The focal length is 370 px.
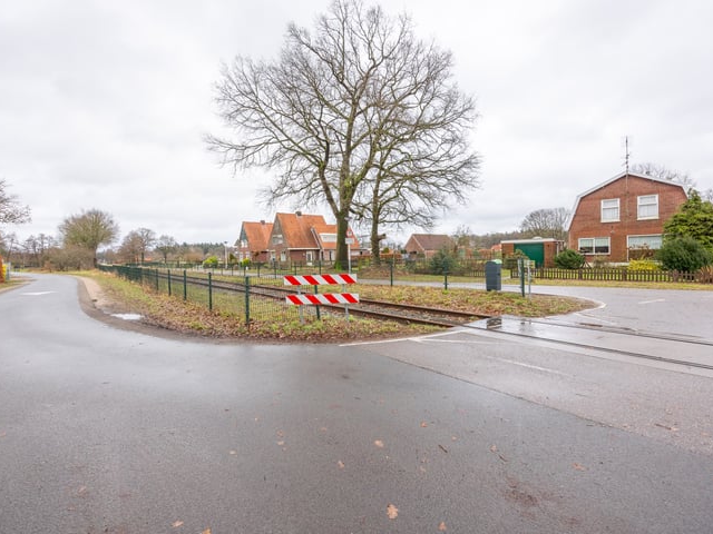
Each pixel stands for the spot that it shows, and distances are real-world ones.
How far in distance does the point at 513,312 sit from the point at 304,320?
5.71 metres

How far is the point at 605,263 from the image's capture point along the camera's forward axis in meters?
28.5

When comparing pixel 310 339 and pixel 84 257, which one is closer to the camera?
pixel 310 339

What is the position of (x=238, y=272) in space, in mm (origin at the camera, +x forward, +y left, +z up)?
(36346, 11755, -495)

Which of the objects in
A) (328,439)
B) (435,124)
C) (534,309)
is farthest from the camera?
(435,124)

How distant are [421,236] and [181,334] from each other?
62149 mm

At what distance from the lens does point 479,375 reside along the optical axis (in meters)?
5.05

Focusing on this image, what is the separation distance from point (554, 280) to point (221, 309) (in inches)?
680

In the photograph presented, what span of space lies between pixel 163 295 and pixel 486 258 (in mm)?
24669

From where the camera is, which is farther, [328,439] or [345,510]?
[328,439]

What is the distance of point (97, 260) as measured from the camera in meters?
61.9

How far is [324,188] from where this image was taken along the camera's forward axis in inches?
1049

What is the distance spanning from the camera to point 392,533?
2180 mm

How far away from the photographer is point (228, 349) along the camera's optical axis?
6.64 m

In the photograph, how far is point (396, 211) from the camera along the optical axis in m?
26.7

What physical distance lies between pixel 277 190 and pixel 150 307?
1451 cm

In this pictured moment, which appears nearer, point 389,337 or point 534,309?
point 389,337

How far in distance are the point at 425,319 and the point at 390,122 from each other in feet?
61.4

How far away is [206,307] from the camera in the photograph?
11.1m

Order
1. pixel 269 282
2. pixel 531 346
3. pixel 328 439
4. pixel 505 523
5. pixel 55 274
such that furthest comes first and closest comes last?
pixel 55 274 → pixel 269 282 → pixel 531 346 → pixel 328 439 → pixel 505 523

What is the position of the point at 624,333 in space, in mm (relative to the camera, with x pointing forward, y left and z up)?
(7480, -5416, -1342)

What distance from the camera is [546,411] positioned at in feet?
12.7

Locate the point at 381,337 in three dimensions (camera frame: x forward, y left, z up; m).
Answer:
(7.59, -0.51, -1.46)
